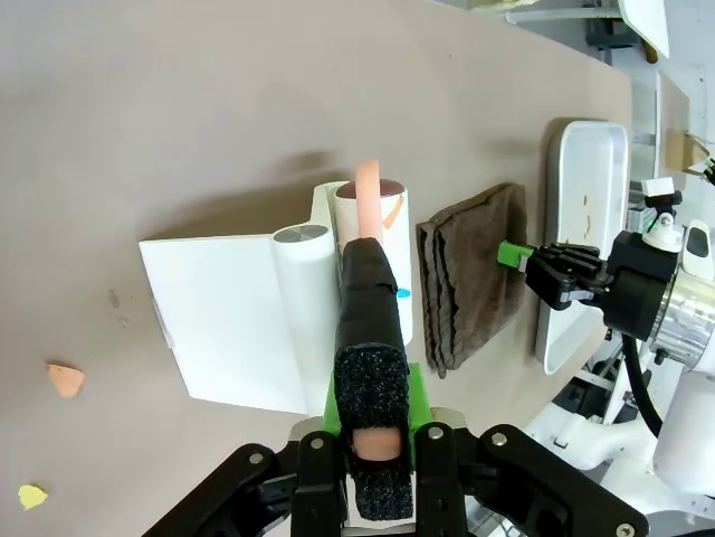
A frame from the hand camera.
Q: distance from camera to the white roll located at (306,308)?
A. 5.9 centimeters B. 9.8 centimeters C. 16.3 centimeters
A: C. 16.3 centimeters
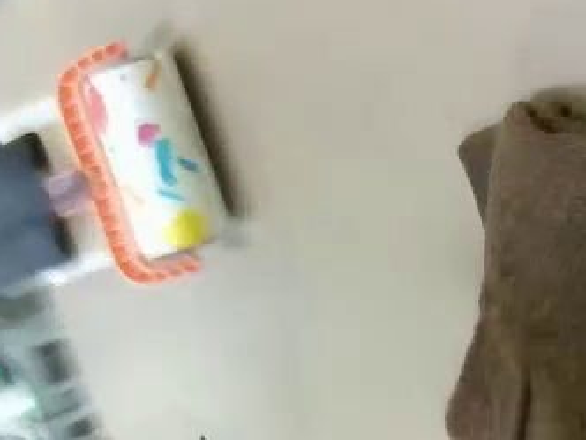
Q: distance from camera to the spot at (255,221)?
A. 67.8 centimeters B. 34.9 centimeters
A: B. 34.9 centimeters
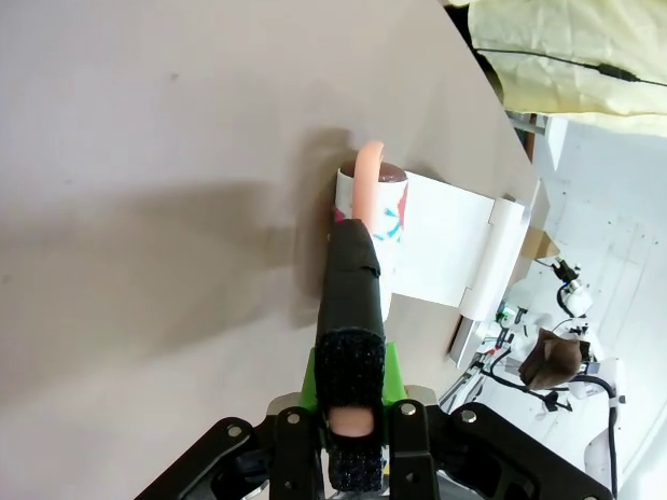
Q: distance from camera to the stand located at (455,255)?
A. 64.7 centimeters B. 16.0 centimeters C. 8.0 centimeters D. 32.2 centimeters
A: D. 32.2 centimeters
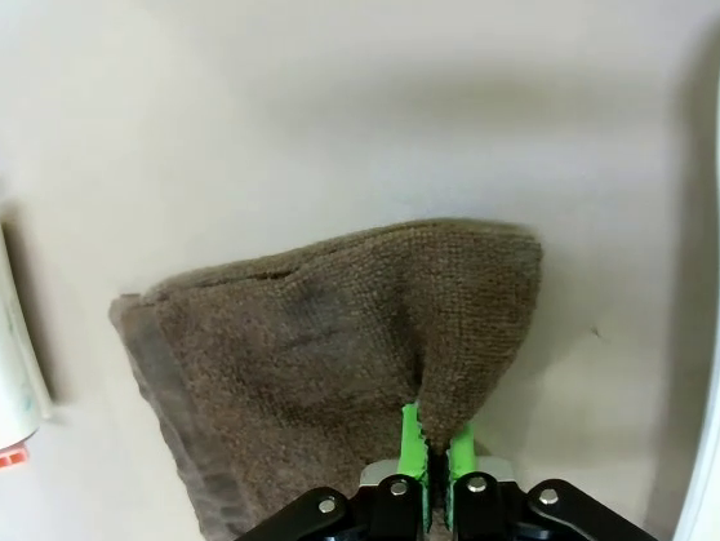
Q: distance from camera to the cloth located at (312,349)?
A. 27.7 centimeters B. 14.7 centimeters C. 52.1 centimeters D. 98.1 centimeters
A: B. 14.7 centimeters
